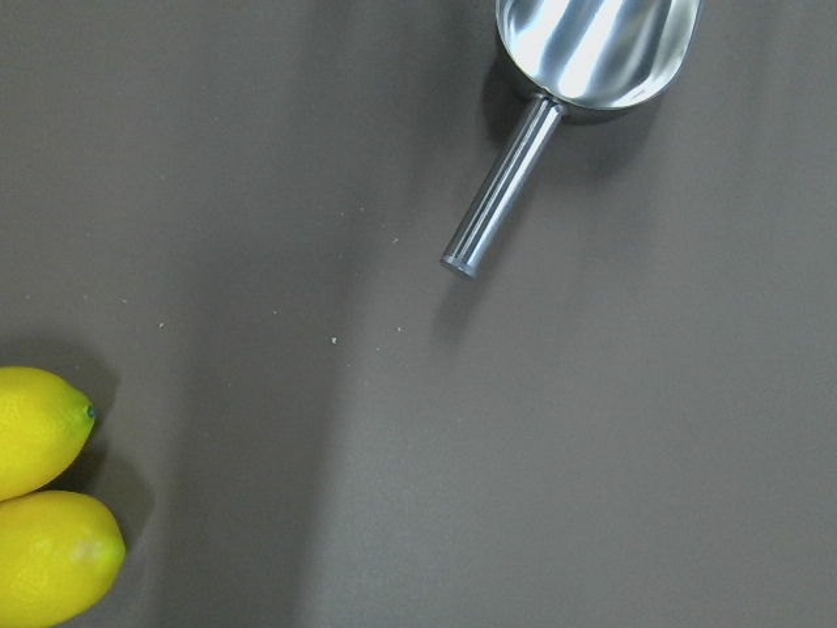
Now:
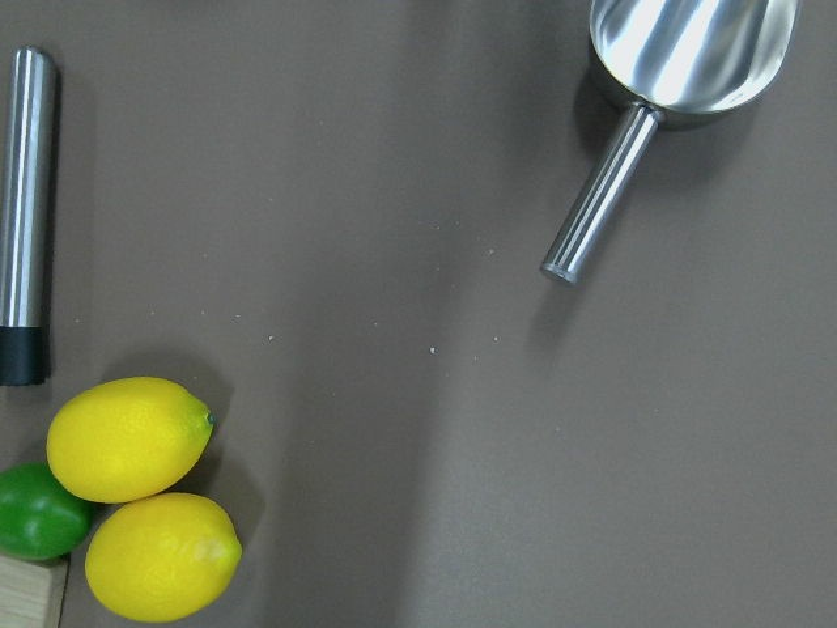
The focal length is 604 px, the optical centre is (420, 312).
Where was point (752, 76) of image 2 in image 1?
[654, 74]
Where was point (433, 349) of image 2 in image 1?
[334, 339]
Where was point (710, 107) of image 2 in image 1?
[612, 103]
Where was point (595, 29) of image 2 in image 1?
[502, 17]
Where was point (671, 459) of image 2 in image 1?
[567, 450]
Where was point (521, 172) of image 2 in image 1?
[427, 159]
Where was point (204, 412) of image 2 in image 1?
[84, 405]
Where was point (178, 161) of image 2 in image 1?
[57, 130]
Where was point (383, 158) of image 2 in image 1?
[285, 138]
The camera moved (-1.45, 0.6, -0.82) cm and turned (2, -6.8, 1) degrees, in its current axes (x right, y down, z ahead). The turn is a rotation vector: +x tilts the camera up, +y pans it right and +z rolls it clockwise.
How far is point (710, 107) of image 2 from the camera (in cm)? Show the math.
In image 1: (612, 103)
Lens distortion: small
With the camera's turn undone = (612, 103) rotated by (-2, 6.8, -1) degrees = (688, 113)
Parallax in x = 688 − 710 = -22 px
Pixels from centre = 688 − 420 = 268 px
Depth = (focal length × move right − pixels from centre × move ahead) / parallax = (604 × (-1.45) − 268 × (-0.82)) / (-22) = (-875.8 − (-219.76)) / (-22) = -656.04 / (-22) = 29.8 cm
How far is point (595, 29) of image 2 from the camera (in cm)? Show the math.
In image 1: (502, 17)
Lens distortion: small
With the camera's turn undone = (502, 17) rotated by (-2, 6.8, -1) degrees = (569, 34)
Parallax in x = 569 − 595 = -26 px
Pixels from centre = 569 − 420 = 149 px
Depth = (focal length × move right − pixels from centre × move ahead) / parallax = (604 × (-1.45) − 149 × (-0.82)) / (-26) = (-875.8 − (-122.18)) / (-26) = -753.62 / (-26) = 29.0 cm
